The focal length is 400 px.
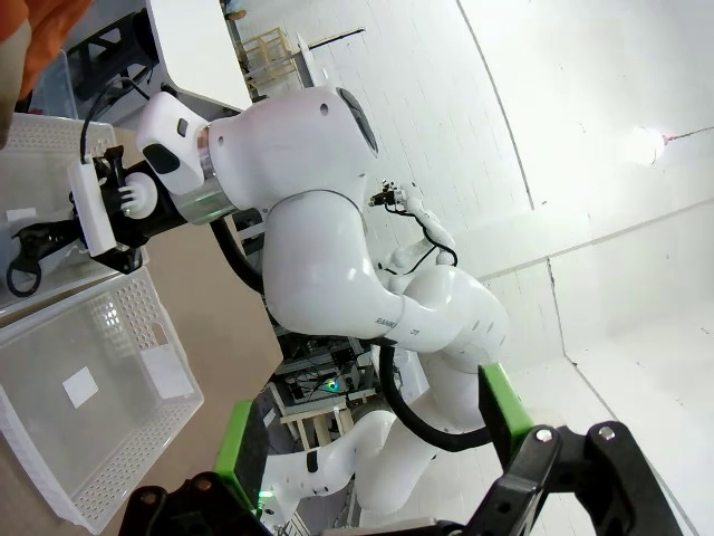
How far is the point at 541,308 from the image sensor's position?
13.517 feet

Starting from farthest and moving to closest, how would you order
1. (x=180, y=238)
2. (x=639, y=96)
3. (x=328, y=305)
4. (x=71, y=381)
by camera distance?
(x=639, y=96) → (x=180, y=238) → (x=71, y=381) → (x=328, y=305)

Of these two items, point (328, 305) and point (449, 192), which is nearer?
point (328, 305)

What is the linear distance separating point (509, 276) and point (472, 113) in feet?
5.662

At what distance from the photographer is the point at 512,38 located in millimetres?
3421

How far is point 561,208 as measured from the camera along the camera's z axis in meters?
3.807

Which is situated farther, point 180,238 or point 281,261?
point 180,238

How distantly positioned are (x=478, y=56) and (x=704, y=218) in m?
3.259

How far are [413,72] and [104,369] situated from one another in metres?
3.979

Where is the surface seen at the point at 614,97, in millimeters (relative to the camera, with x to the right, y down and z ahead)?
(2678, -1852, 3377)

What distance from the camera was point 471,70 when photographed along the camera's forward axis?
3591 mm

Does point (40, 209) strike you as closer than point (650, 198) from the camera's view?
Yes

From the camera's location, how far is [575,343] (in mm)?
4147

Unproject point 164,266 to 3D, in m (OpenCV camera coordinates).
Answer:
(-0.342, -0.014, 0.659)

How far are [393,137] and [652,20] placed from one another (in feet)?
11.219

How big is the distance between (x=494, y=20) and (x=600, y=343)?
3.730 metres

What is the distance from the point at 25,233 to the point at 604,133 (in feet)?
14.886

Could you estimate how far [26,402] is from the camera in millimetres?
313

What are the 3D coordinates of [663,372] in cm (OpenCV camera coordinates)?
(298.2, 95.9, 309.9)

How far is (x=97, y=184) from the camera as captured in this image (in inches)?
10.04

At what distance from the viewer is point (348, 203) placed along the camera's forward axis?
1.185 feet

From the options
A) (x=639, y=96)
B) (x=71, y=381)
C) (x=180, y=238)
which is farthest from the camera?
(x=639, y=96)

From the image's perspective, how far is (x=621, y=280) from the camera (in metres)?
3.876
